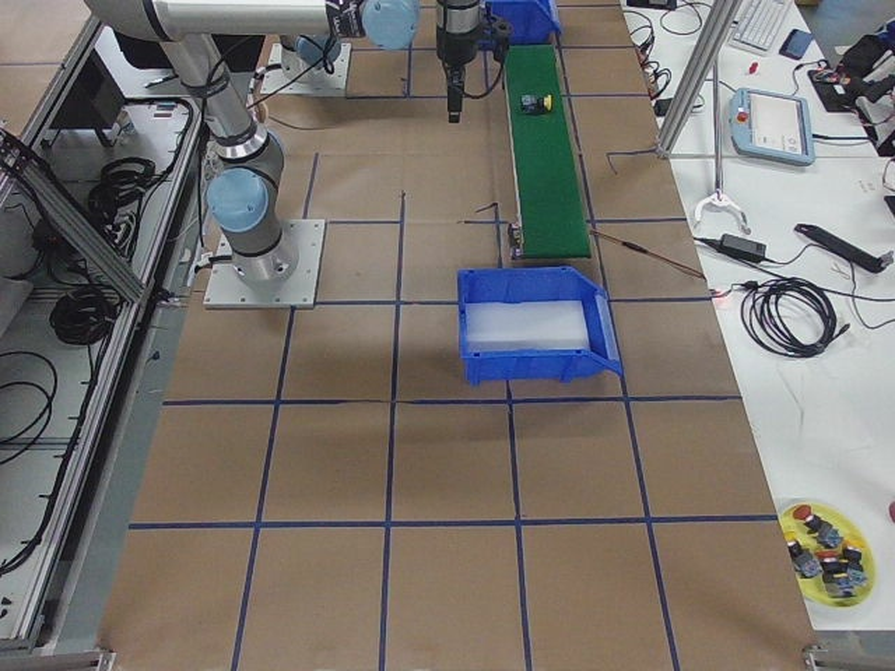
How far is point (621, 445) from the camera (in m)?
1.013
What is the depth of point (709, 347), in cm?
111.6
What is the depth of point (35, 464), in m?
1.660
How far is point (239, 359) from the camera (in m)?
1.115
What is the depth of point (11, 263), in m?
2.048
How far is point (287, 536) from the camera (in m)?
0.936
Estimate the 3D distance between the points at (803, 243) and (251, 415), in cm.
142.0
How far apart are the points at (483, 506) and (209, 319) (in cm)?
72.4
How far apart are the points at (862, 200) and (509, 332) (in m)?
1.110
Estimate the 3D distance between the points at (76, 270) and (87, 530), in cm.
96.8
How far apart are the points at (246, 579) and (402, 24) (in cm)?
92.2
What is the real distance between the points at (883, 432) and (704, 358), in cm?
40.6
